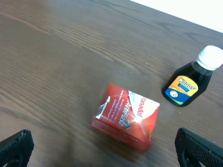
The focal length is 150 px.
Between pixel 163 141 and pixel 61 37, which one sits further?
pixel 61 37

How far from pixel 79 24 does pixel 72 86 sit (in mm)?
201

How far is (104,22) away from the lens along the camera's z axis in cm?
41.8

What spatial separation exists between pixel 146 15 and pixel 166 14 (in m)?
0.088

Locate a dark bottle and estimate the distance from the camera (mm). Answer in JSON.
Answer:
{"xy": [192, 76], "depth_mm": 233}

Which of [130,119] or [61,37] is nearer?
[130,119]

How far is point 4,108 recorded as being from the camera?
0.685 ft

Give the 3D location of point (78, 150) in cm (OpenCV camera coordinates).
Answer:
(-4.4, 9.0, 19.7)

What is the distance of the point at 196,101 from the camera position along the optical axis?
0.982 ft

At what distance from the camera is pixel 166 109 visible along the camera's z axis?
0.273m

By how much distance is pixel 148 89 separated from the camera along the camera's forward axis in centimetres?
29.2

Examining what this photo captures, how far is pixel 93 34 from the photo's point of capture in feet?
1.211

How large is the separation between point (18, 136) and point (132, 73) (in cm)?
25.5

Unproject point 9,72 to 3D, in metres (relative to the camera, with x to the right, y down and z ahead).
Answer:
(-0.178, -0.020, 0.250)

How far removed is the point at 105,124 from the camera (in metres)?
0.200

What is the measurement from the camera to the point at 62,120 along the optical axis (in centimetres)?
21.7

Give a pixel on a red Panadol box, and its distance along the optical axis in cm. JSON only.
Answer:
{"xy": [125, 115], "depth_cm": 20.7}

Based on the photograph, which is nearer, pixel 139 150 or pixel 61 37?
pixel 139 150

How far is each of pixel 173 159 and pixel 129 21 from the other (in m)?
0.371
